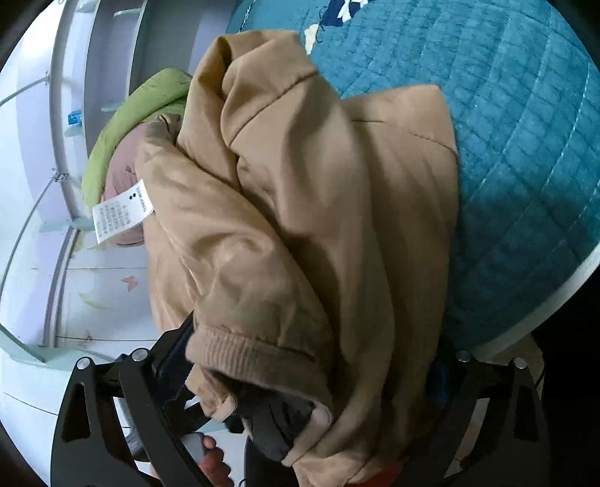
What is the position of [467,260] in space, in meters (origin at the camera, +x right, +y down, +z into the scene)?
(0.071, 0.007, 0.080)

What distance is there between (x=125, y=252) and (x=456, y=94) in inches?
55.94

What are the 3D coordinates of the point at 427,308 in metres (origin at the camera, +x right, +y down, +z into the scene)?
(0.046, 0.023, 0.073)

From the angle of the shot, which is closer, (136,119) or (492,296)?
(492,296)

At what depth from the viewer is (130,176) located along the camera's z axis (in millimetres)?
493

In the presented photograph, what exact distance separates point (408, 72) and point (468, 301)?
0.380ft

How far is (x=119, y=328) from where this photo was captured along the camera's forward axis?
77.4cm

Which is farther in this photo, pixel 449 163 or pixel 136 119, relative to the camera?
pixel 136 119

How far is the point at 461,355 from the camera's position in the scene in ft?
0.216

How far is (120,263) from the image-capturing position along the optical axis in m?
0.970

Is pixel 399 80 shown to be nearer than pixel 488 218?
No

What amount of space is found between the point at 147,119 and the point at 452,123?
722 mm

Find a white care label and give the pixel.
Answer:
[120,214]

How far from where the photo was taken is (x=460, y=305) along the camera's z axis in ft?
0.273

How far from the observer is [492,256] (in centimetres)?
6.9

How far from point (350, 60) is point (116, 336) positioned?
3.966 ft

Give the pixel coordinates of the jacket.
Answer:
(300, 210)

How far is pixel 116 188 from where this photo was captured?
0.508 meters

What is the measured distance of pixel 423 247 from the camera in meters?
0.074
